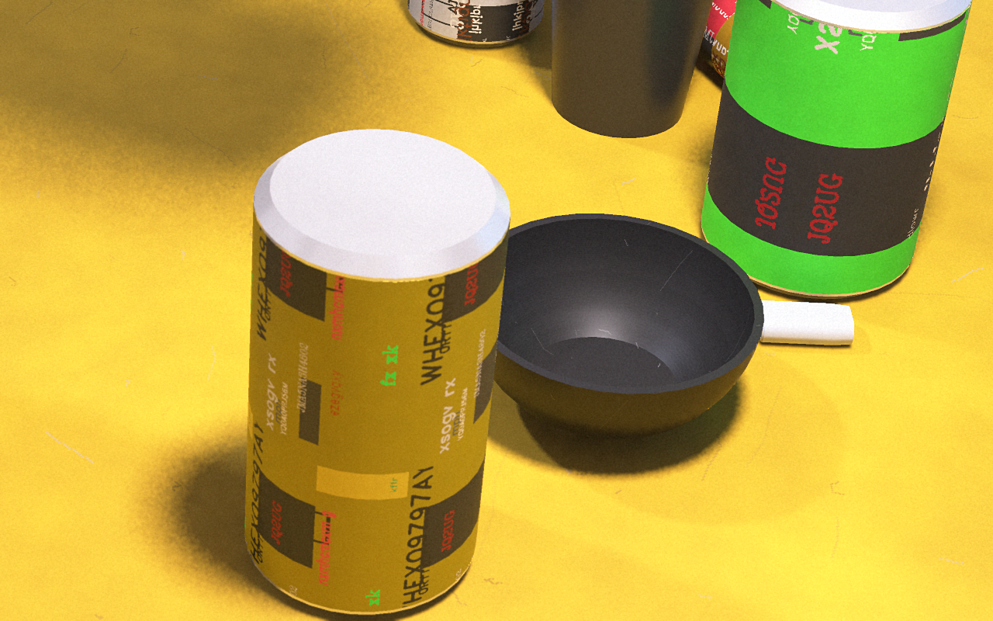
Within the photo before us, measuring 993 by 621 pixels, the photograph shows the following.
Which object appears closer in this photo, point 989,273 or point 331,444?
point 331,444

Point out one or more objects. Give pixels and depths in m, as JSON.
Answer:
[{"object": "plug", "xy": [807, 323], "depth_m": 0.763}]

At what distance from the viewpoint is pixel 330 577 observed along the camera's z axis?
0.637 meters

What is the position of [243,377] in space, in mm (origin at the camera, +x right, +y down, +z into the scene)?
(-79, 21, 730)

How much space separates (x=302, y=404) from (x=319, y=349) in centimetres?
2.0

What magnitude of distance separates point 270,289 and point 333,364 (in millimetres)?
25

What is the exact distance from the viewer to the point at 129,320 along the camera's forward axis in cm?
74.9

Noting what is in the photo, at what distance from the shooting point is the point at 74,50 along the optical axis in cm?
87.9

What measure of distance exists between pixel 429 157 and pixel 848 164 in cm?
19.0

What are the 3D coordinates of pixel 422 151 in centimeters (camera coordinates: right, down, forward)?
(-1.9, -4.2, 61.7)

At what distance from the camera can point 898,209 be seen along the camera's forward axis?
0.772m

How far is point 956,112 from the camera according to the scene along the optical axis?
2.938 ft

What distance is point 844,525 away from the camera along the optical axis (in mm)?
697

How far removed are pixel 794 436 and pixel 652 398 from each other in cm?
6.8

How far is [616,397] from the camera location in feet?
2.234

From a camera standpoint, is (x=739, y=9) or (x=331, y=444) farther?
(x=739, y=9)

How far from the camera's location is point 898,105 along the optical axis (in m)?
0.743
